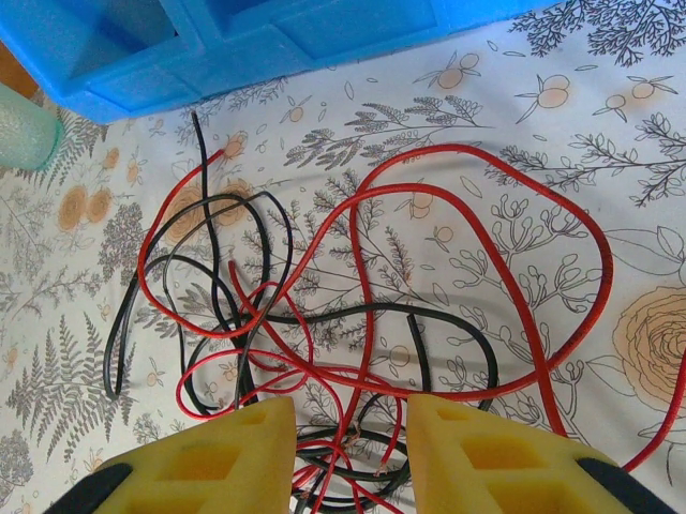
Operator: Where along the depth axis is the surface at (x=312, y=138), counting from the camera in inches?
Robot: 9.0 inches
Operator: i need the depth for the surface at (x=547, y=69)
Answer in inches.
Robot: 6.8 inches
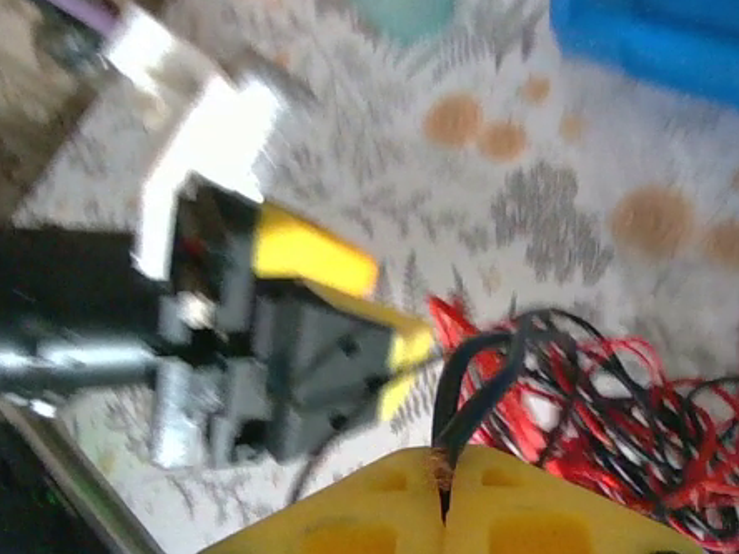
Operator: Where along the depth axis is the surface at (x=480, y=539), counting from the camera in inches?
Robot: 2.6 inches
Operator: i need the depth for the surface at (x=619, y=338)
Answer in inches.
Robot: 12.7 inches
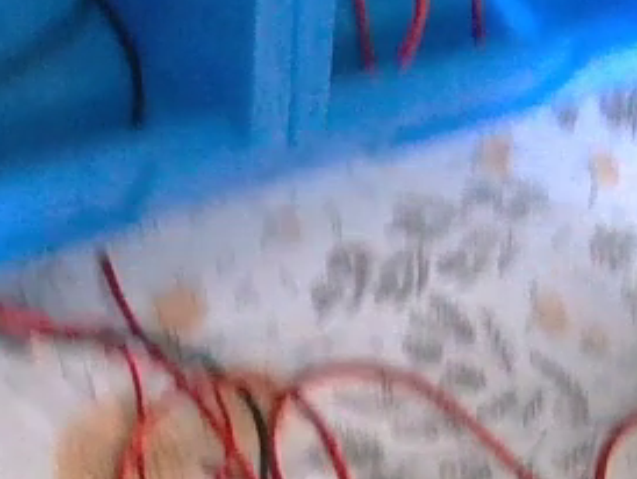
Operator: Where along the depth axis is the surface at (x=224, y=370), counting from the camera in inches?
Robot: 11.2 inches
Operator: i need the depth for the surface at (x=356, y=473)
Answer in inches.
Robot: 11.3 inches
